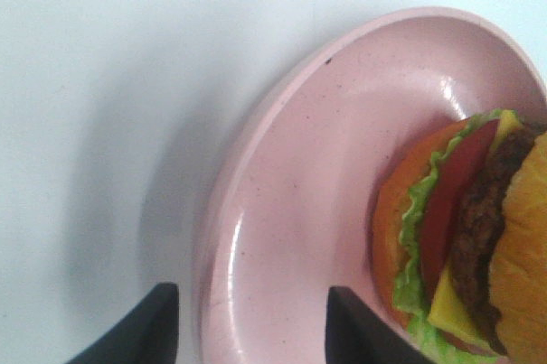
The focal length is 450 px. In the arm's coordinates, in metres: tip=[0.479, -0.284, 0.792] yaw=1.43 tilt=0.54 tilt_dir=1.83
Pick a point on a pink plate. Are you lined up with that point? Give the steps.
Pink plate: pixel (276, 270)
Spot straight below the gripper: (213, 285)
Offset right in the picture ≈ 0.025 m
Offset up in the picture ≈ 0.001 m
Picture right, in the arm's axes = (cos(yaw), sin(yaw)) = (cos(1.43), sin(1.43)) = (0.140, 0.990)
Picture up, in the arm's axes = (-sin(yaw), cos(yaw)) = (-0.990, 0.140)
Move = offset right × picture right + offset up × picture up = 0.025 × (0.140, 0.990) + 0.001 × (-0.990, 0.140) = (0.003, 0.025) m
Target = tip + move = (0.479, -0.284) + (0.003, 0.025) = (0.482, -0.259) m
Distance to move = √(0.003² + 0.025²) = 0.025 m
Lined up (within 0.02 m)? 0.025 ≥ 0.02, so no
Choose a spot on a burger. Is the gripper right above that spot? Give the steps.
Burger: pixel (475, 245)
Spot straight below the gripper: (213, 285)
Offset right in the picture ≈ 0.082 m
Offset up in the picture ≈ 0.011 m
Picture right, in the arm's axes = (cos(yaw), sin(yaw)) = (cos(1.43), sin(1.43)) = (0.140, 0.990)
Picture up, in the arm's axes = (-sin(yaw), cos(yaw)) = (-0.990, 0.140)
Move = offset right × picture right + offset up × picture up = 0.082 × (0.140, 0.990) + 0.011 × (-0.990, 0.140) = (0.001, 0.083) m
Target = tip + move = (0.479, -0.284) + (0.001, 0.083) = (0.480, -0.201) m
Distance to move = √(0.001² + 0.083²) = 0.083 m
Lined up (within 0.02 m)? 0.083 ≥ 0.02, so no
